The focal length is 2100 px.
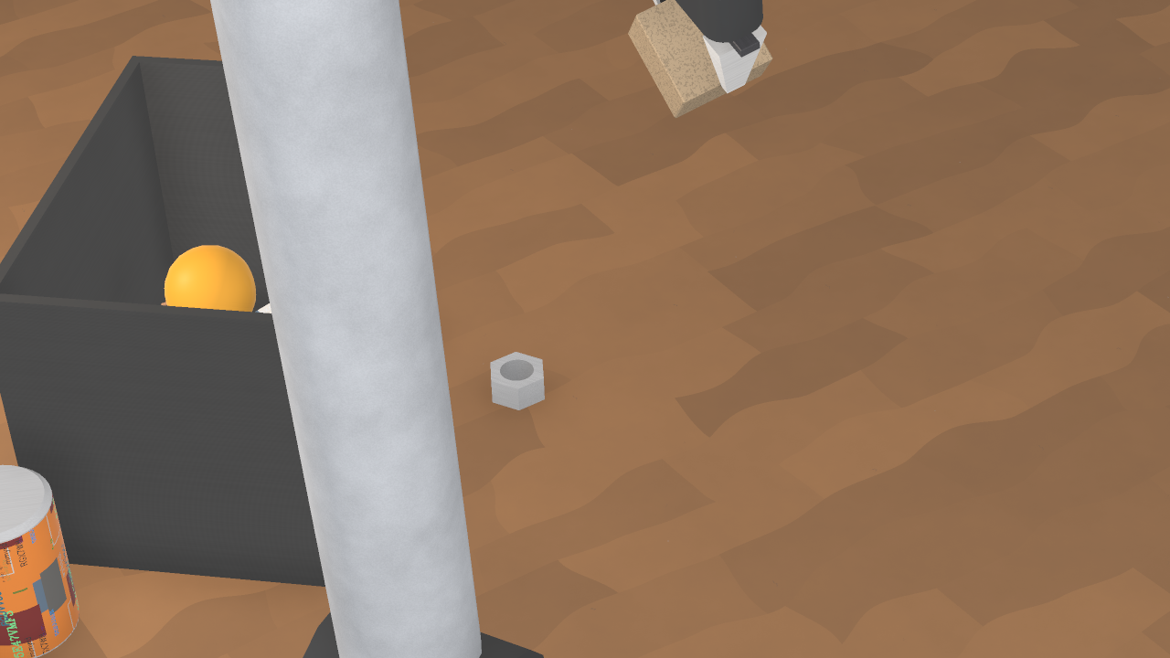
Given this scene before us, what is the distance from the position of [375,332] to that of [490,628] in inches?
19.09

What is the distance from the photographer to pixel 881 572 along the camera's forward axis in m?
1.40

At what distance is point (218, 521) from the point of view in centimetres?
137.5

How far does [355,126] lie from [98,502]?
24.00 inches

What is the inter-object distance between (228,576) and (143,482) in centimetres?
9.1

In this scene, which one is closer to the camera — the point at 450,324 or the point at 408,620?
the point at 408,620

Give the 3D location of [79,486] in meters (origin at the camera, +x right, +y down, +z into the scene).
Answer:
(-0.331, 0.103, 1.375)

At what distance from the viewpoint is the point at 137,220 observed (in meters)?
1.54

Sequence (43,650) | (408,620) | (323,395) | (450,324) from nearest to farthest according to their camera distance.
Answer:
1. (323,395)
2. (408,620)
3. (43,650)
4. (450,324)

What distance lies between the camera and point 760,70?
1261mm

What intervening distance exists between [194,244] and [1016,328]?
63.2cm

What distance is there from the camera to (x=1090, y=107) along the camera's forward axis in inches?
73.08

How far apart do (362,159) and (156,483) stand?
562 mm

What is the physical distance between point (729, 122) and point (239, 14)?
106.7cm

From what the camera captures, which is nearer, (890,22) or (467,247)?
(467,247)

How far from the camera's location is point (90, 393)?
1323mm

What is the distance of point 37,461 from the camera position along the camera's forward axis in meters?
1.37

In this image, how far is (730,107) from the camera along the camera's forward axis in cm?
187.0

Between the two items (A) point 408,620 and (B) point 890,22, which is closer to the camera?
(A) point 408,620

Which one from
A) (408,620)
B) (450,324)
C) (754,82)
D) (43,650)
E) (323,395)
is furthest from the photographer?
(754,82)

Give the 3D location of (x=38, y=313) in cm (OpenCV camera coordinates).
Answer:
(-33.5, -0.9, 128.9)

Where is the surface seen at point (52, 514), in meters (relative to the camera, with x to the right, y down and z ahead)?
(-0.333, 0.116, 1.313)

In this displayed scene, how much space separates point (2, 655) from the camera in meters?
1.34
